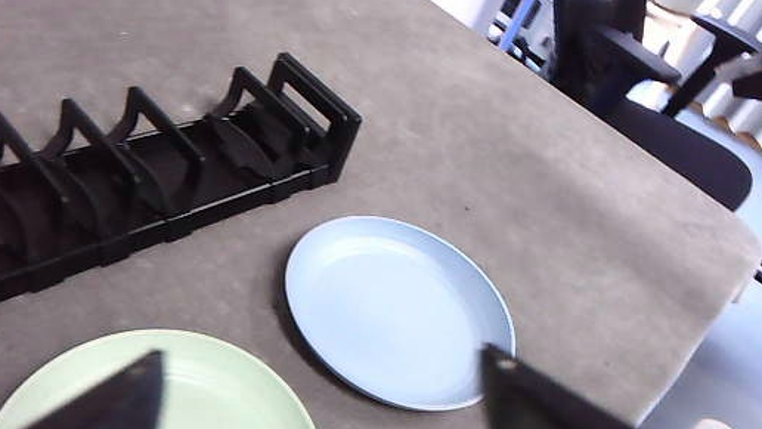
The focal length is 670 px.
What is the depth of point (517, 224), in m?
0.72
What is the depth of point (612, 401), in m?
0.57
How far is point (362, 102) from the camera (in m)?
0.80
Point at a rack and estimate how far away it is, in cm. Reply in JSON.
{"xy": [2, 231], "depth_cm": 48.2}
